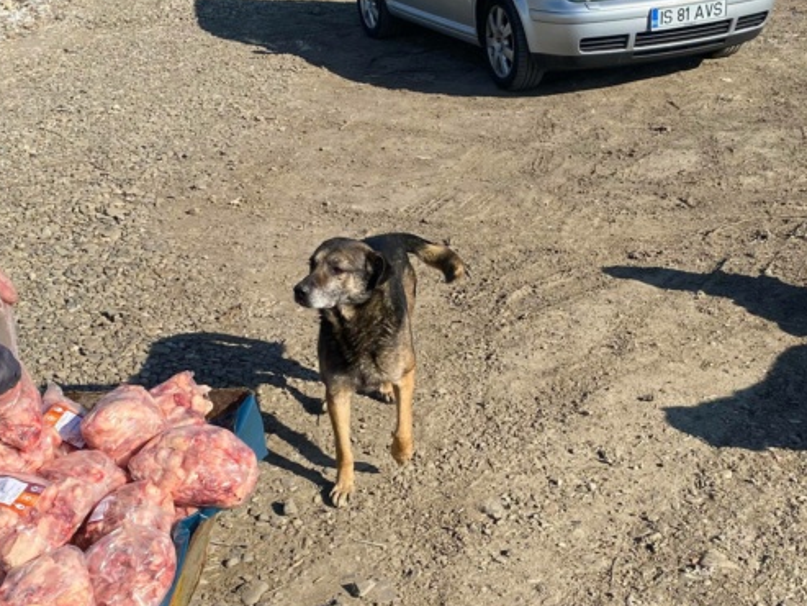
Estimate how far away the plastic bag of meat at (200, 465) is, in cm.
325.8
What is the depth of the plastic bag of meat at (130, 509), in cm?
305.3
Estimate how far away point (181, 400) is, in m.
3.76
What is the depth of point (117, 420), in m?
3.37
